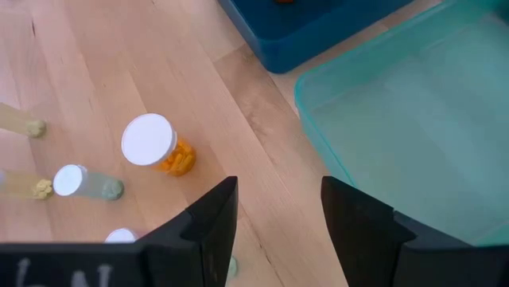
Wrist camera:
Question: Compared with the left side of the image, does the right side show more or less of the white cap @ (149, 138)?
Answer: Less

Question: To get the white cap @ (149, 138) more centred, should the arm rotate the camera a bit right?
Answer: No

